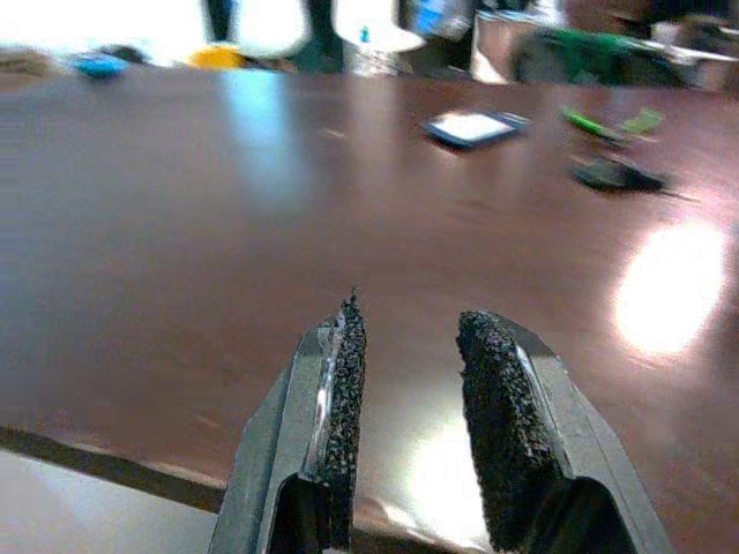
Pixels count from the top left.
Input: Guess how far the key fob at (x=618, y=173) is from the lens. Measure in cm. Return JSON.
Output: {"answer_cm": 41.9}
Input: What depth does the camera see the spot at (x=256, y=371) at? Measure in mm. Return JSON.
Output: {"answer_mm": 244}
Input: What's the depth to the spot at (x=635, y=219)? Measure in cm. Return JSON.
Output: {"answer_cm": 36.2}
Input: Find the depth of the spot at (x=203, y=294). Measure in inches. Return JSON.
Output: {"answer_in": 11.8}
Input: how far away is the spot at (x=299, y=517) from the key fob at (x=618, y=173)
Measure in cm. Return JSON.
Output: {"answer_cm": 43.8}
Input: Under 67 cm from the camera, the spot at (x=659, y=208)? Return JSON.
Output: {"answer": true}
